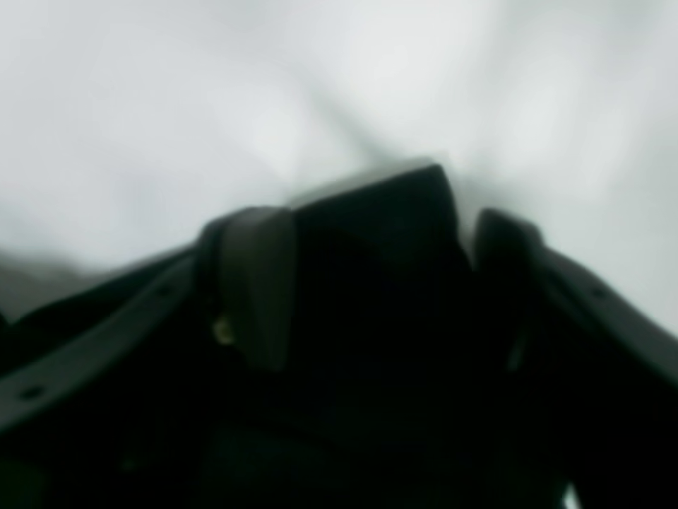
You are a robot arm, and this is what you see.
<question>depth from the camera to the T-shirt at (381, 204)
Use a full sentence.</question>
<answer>The distance from the camera to the T-shirt at (381, 204) is 0.115m.</answer>
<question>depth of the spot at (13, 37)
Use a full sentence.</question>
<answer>The distance from the camera to the spot at (13, 37) is 0.177m.</answer>
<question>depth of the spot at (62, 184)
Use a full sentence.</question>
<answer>The distance from the camera to the spot at (62, 184) is 0.170m.</answer>
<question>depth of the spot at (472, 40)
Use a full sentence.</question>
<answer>The distance from the camera to the spot at (472, 40) is 0.134m.</answer>
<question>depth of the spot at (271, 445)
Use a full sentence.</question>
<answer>The distance from the camera to the spot at (271, 445) is 0.120m.</answer>
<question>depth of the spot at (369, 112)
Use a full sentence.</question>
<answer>The distance from the camera to the spot at (369, 112) is 0.142m.</answer>
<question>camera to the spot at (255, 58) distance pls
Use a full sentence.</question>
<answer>The range from the camera to the spot at (255, 58) is 0.152m.</answer>
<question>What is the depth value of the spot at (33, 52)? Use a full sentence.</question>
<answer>In camera coordinates, the spot at (33, 52) has a depth of 0.174m.</answer>
